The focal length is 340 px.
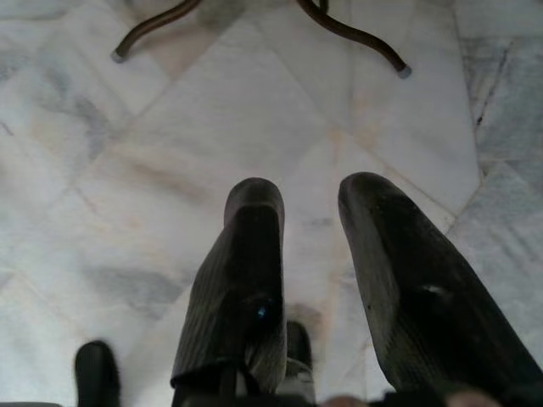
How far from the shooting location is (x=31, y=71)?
776 mm

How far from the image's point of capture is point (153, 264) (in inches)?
25.66

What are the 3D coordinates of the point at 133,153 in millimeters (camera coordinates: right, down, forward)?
(-290, -97, 708)

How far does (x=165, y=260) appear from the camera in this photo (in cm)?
65.4

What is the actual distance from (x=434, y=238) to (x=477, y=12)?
0.99 metres

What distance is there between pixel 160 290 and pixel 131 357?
0.409 feet

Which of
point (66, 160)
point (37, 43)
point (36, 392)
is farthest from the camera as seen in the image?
point (37, 43)

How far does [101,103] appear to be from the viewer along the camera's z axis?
74.1 cm

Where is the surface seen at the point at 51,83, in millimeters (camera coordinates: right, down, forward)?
(-498, -260, 763)

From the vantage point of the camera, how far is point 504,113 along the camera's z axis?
74.2 cm

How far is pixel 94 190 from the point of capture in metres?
0.69

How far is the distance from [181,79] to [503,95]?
71.0cm

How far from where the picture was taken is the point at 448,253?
2.64 inches

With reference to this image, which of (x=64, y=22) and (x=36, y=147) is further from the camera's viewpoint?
(x=64, y=22)

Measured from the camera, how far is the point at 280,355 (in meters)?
0.08

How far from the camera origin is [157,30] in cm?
80.0

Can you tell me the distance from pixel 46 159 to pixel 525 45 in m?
1.09

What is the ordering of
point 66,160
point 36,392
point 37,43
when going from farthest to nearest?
point 37,43 > point 66,160 > point 36,392

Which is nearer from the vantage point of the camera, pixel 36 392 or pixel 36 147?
pixel 36 392

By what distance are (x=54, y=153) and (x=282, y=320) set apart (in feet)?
2.60

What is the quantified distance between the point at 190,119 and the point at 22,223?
1.275ft

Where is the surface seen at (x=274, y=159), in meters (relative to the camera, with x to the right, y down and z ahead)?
(0.001, -0.082, 0.706)
